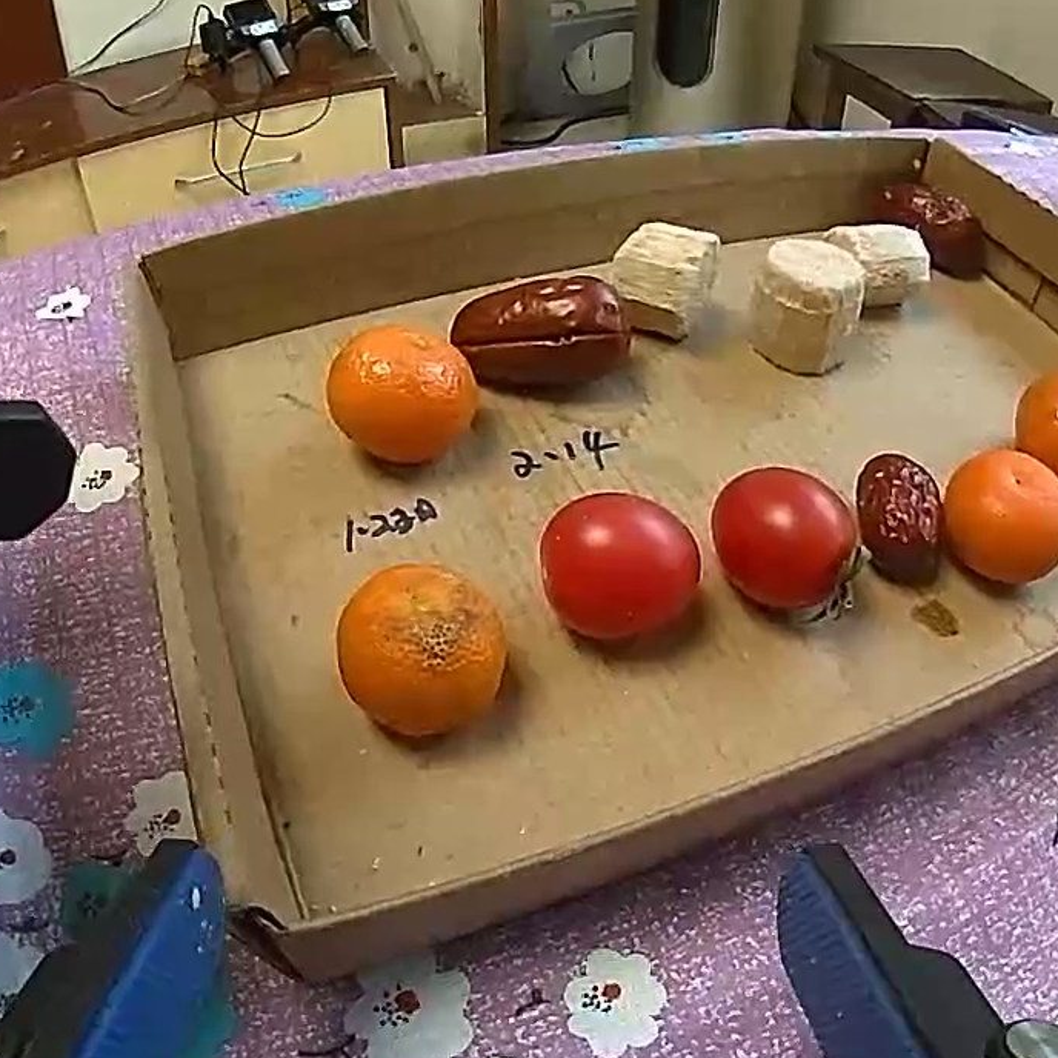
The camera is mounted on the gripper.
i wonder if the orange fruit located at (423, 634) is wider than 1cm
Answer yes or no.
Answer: Yes
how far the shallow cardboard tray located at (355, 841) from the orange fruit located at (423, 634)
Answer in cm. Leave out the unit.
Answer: 4.2
